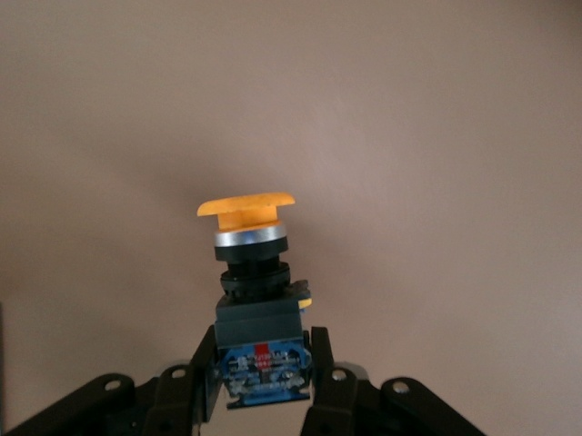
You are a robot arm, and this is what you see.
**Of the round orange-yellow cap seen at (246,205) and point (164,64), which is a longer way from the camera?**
Point (164,64)

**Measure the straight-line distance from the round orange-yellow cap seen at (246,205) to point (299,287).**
~4.2cm

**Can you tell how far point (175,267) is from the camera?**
~36.9cm

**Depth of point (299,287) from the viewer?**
~15.1cm

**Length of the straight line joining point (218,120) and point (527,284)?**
~36.3cm

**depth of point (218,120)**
~34.7cm

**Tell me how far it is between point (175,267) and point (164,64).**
~20.4cm

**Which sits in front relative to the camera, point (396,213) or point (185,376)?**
Point (185,376)

